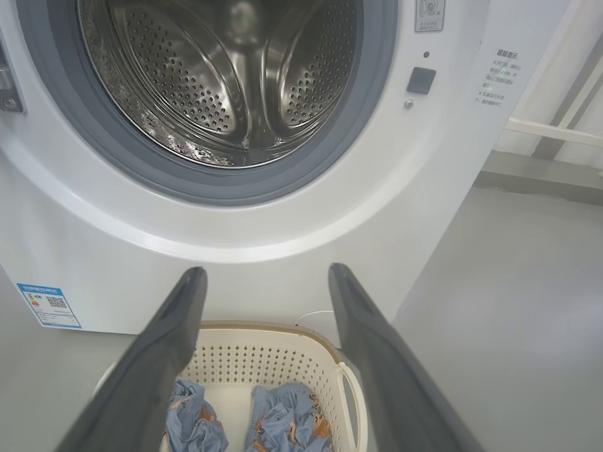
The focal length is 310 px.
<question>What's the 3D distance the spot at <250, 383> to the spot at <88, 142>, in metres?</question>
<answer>Approximately 0.399m.</answer>
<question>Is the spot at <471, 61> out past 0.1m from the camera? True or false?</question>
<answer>True.</answer>
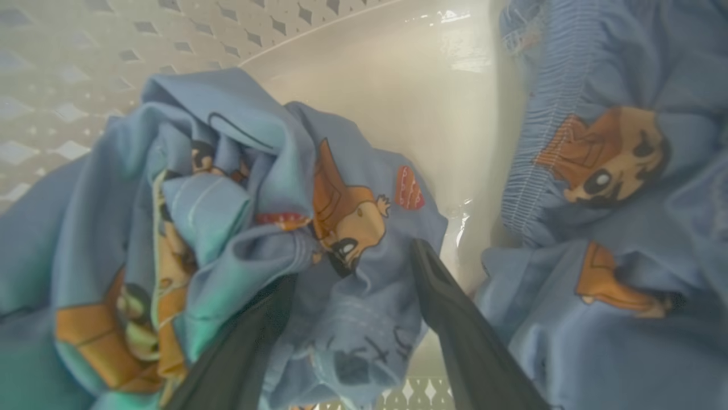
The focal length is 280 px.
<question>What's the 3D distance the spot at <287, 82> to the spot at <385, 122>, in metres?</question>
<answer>Approximately 0.047m.</answer>
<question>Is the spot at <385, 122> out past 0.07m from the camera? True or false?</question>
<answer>True.</answer>
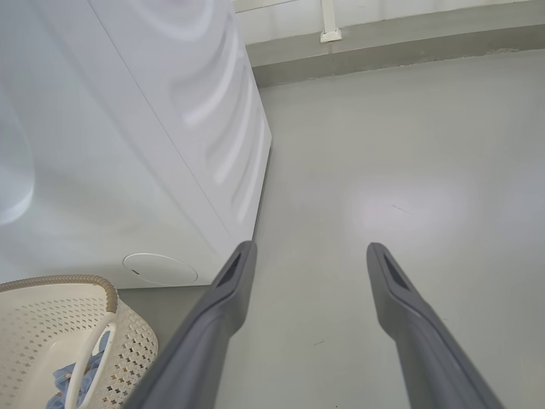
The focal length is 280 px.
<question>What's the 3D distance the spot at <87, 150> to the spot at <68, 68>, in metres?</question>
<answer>Approximately 0.077m.</answer>
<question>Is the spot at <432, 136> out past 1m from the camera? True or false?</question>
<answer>False.</answer>
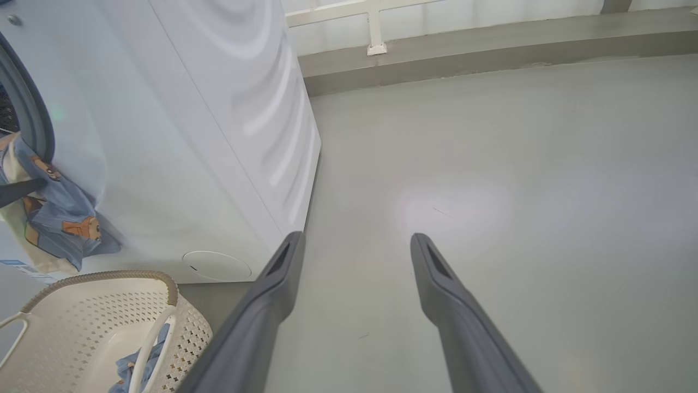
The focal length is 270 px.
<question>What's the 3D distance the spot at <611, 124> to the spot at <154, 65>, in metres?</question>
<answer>Approximately 0.821m.</answer>
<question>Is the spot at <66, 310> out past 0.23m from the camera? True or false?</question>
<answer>True.</answer>
